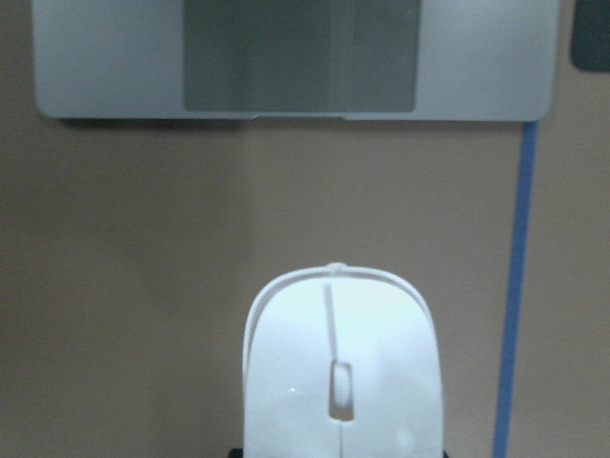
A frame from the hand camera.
> what depth is the point at (530, 370) at
Round it. Don't use digits.
Ten inches
> Next, the distance between the point at (79, 323) and the point at (513, 221). Round it. Don't use digits.
Ten inches
> The point at (530, 205): more than 20 inches from the lens or not?
No
> is the camera less than 23 inches away from the point at (30, 281)
Yes
> Depth of the point at (50, 241) from the viewer? Round it. Don't use digits.
Ten inches
> For this image, determine the depth of the point at (79, 323). Round it. Don't use digits.
Ten inches
> What's the z-distance of the point at (489, 156) from the camera? Round it. Don't use digits.
Ten inches
> How far away from the viewer does the point at (513, 221) sit? Round it. Don't use digits.
Ten inches
